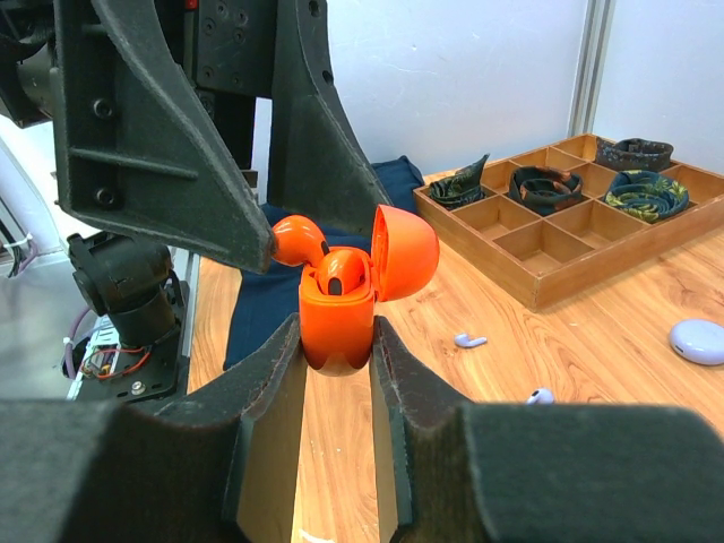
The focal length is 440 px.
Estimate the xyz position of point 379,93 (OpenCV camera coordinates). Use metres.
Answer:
(0.035, -0.293, 0.733)

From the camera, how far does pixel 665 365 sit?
407mm

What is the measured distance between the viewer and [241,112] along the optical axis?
204mm

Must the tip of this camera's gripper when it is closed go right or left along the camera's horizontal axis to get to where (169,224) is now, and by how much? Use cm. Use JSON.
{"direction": "left", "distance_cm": 5.6}

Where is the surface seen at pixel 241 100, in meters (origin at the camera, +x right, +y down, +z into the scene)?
(-0.053, -0.077, 0.199)

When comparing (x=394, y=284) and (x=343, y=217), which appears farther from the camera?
(x=343, y=217)

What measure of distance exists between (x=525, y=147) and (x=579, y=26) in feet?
0.71

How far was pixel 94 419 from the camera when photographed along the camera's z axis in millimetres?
34

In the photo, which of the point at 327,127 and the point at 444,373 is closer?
the point at 327,127

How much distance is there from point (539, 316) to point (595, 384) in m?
0.10

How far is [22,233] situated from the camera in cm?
71.0

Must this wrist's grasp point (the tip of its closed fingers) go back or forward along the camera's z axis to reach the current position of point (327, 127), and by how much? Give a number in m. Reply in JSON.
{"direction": "forward", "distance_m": 0.038}

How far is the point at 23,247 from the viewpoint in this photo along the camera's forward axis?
711mm

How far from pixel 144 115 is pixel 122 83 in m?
0.01

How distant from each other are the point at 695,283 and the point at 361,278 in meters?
0.53

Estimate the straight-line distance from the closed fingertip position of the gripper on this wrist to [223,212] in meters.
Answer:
0.05

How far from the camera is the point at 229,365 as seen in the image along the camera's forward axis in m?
0.47

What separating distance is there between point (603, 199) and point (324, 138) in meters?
0.51

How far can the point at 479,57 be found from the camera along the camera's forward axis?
0.74m

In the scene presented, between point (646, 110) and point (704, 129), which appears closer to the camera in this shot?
point (704, 129)

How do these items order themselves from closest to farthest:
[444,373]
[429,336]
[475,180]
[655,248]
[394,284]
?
1. [394,284]
2. [444,373]
3. [429,336]
4. [655,248]
5. [475,180]

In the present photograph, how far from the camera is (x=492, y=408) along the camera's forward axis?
3.4cm

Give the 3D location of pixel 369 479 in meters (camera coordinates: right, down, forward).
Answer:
(0.009, 0.170, 0.354)

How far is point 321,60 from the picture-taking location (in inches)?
7.70

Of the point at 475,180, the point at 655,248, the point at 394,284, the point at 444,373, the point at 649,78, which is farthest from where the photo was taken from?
the point at 649,78

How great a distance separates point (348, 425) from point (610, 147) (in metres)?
0.56

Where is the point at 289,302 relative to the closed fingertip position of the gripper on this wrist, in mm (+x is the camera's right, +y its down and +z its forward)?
(-79, 22, 393)
